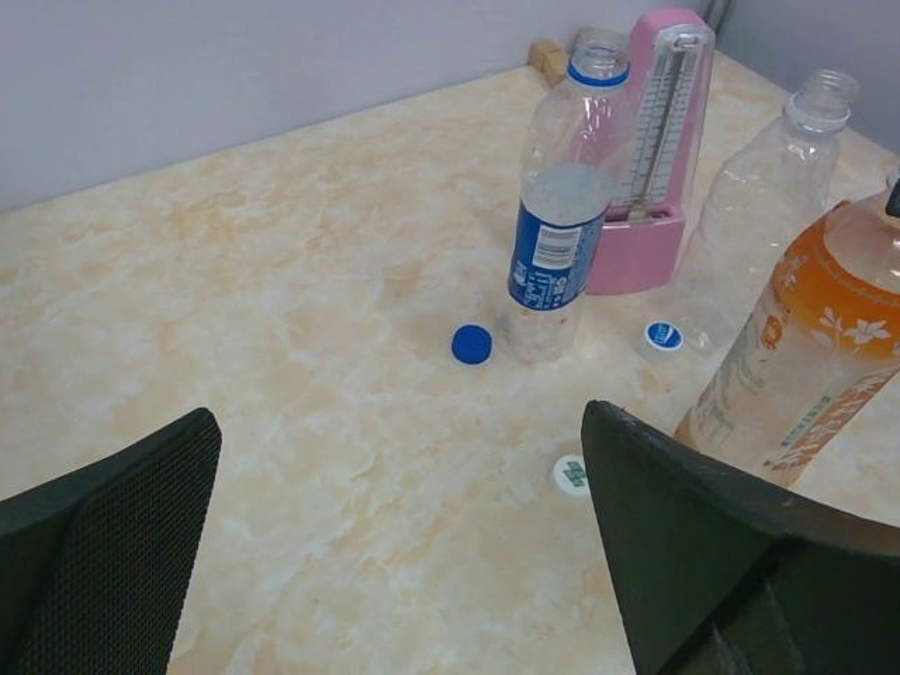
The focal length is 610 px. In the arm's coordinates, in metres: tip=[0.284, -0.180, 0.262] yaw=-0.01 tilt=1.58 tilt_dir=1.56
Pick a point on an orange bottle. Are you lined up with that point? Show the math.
Orange bottle: pixel (862, 296)
Going straight down, the gripper lands at: (404, 663)
Offset right in the picture ≈ 0.170 m
Offset up in the picture ≈ 0.075 m
Picture right, in the arm's axes = (cos(yaw), sin(yaw)) = (cos(-0.01), sin(-0.01)) = (1.000, -0.010)
Picture up, in the arm's axes = (-sin(yaw), cos(yaw)) = (0.010, 1.000)
Move = offset right × picture right + offset up × picture up = 0.170 × (1.000, -0.010) + 0.075 × (0.010, 1.000) = (0.171, 0.073) m
New position = tip + move = (0.284, -0.180) + (0.171, 0.073) = (0.455, -0.107) m
Distance to move = √(0.171² + 0.073²) = 0.186 m
Lined up (within 0.02 m)? 0.186 ≥ 0.02, so no
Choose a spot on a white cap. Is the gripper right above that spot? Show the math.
White cap: pixel (658, 343)
Going straight down, the gripper lands at: (404, 663)
Offset right in the picture ≈ 0.192 m
Offset up in the picture ≈ 0.213 m
Picture right, in the arm's axes = (cos(yaw), sin(yaw)) = (cos(-0.01), sin(-0.01)) = (1.000, -0.010)
Picture up, in the arm's axes = (-sin(yaw), cos(yaw)) = (0.010, 1.000)
Move = offset right × picture right + offset up × picture up = 0.192 × (1.000, -0.010) + 0.213 × (0.010, 1.000) = (0.194, 0.211) m
New position = tip + move = (0.284, -0.180) + (0.194, 0.211) = (0.478, 0.031) m
Distance to move = √(0.194² + 0.211²) = 0.287 m
Lined up (within 0.02 m)? 0.287 ≥ 0.02, so no
